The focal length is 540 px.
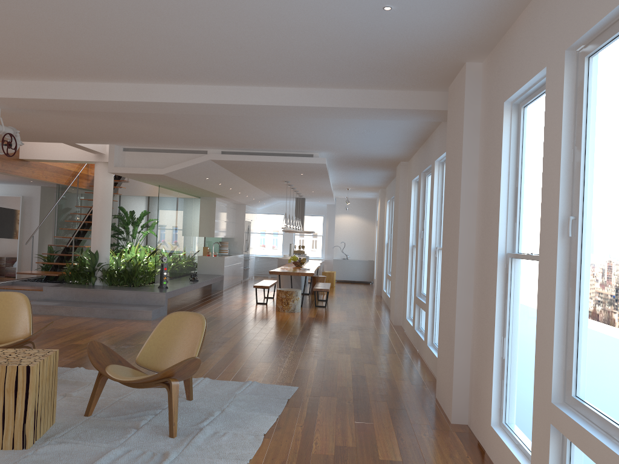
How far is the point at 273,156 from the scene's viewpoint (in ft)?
27.1

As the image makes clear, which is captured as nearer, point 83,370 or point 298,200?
point 83,370

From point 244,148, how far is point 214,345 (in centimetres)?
316

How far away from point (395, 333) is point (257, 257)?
10.7 meters

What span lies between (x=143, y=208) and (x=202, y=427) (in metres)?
11.0

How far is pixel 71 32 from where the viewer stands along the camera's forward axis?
3.90 metres

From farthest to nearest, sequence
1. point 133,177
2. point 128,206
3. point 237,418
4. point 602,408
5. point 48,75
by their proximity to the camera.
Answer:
point 128,206 > point 133,177 > point 48,75 > point 237,418 > point 602,408

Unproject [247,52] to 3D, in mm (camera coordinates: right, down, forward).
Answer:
(-480, -1392, 4149)

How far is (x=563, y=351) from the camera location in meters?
2.54

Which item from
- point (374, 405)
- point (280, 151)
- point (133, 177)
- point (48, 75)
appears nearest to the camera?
point (374, 405)

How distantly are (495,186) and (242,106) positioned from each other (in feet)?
8.60

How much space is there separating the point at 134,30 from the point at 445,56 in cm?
228

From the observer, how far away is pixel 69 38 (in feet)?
13.2

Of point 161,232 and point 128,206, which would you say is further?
point 128,206

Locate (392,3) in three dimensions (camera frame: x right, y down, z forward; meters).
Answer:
(0.49, -1.36, 3.18)

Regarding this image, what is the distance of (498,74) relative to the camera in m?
3.70

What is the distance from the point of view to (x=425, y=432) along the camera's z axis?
3.92m

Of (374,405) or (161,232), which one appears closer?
(374,405)

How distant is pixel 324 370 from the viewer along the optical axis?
18.5 ft

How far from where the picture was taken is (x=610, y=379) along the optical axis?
7.05 feet

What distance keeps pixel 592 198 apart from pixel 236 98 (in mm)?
3545

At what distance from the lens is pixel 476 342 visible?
13.0 ft

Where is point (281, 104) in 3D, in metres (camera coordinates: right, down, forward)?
(-0.27, -1.21, 5.09)
